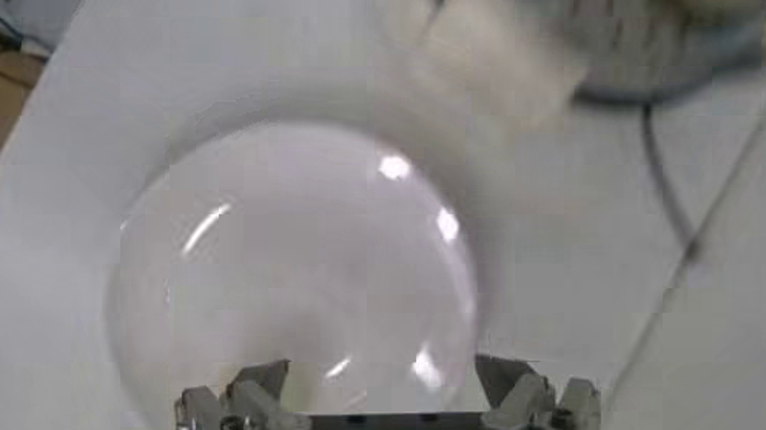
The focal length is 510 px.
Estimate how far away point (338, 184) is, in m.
0.440
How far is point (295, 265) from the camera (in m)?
0.448
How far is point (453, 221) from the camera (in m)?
0.450
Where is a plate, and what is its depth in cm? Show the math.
Location: (293, 258)
Edges: (110, 288), (469, 256)
Apparent size = √((469 - 110)² + (288 - 256)²) = 360 px
Real size ≈ 30.5 cm
Distance from the camera = focal length · real size / apparent size = 510 · 30.5 / 360 = 43.2 cm
